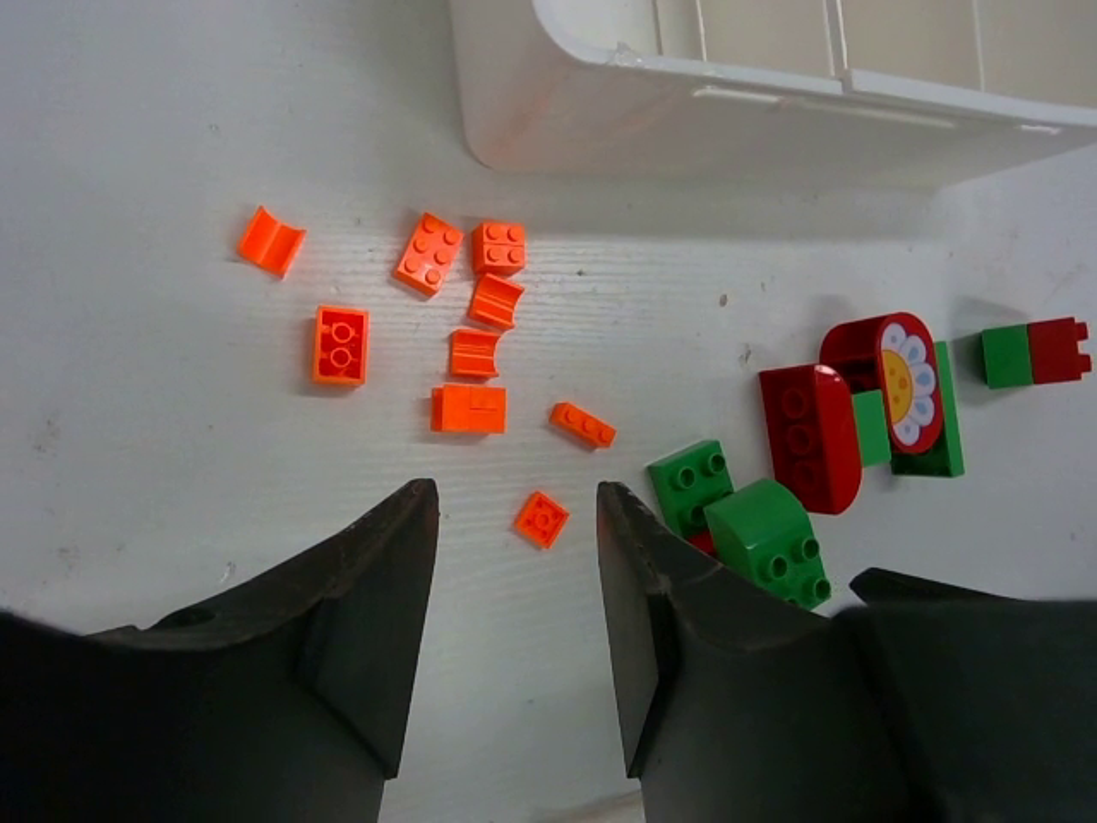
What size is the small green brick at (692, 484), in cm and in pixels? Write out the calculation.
Actual size ≈ 3.0 cm
Opposite edges: (681, 451), (705, 523)
Apparent size = √((705 - 681)² + (523 - 451)²) = 76 px
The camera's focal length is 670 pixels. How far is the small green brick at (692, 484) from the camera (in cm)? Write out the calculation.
Depth = focal length × actual size / apparent size = 670 × 3.0 / 76 = 26.4 cm
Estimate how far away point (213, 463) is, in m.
0.206
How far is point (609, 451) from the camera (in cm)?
26.5
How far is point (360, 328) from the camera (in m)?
0.215
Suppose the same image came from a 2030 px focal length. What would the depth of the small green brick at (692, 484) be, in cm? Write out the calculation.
Depth = focal length × actual size / apparent size = 2030 × 3.0 / 76 = 80.1 cm
